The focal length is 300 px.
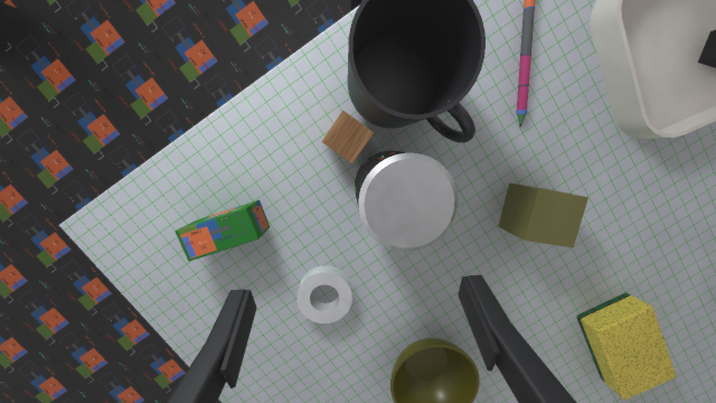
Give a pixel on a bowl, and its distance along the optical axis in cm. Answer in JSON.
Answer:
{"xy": [434, 374], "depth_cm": 36.6}

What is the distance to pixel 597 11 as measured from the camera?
295 mm

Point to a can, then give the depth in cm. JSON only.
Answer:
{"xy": [405, 199], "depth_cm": 21.7}

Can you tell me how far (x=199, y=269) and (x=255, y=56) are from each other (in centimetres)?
102.2

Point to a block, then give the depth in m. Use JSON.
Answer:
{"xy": [347, 137], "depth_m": 0.281}

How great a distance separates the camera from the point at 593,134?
325 mm

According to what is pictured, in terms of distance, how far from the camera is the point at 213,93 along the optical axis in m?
1.141

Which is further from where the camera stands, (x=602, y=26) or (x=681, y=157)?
(x=681, y=157)

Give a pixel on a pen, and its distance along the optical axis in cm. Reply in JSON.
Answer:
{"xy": [525, 59], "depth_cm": 30.0}

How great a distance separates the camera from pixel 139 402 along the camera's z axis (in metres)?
1.365

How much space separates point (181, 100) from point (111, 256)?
1009 millimetres

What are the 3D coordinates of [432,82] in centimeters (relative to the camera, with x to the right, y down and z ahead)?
(7.5, -12.1, 30.5)

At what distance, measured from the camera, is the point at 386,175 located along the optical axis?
21.4cm

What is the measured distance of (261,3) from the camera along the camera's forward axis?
1.093m

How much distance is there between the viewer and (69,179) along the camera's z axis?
1.177 metres

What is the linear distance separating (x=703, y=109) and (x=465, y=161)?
0.259m

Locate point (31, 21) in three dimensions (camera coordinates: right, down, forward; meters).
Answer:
(-1.164, -0.641, 1.074)

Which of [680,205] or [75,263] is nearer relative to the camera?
[680,205]

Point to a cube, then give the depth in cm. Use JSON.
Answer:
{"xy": [543, 215], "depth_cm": 28.6}

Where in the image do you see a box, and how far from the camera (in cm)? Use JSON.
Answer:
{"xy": [223, 231], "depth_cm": 28.3}

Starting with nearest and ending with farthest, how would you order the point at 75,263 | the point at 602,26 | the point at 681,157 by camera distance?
the point at 602,26
the point at 681,157
the point at 75,263

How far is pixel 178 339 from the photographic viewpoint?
0.349 metres

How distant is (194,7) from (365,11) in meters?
1.208
